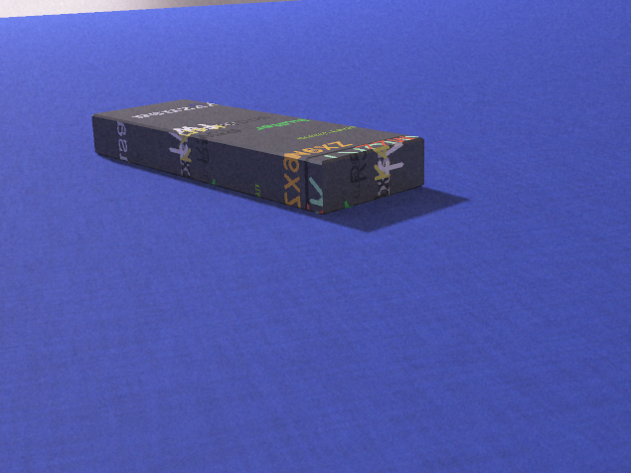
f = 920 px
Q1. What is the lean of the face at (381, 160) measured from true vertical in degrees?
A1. 0 degrees

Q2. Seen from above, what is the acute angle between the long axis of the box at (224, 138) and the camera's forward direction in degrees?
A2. 42 degrees

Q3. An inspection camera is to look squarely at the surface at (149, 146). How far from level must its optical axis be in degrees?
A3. 0 degrees

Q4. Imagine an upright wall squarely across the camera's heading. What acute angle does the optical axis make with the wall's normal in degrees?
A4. 18 degrees

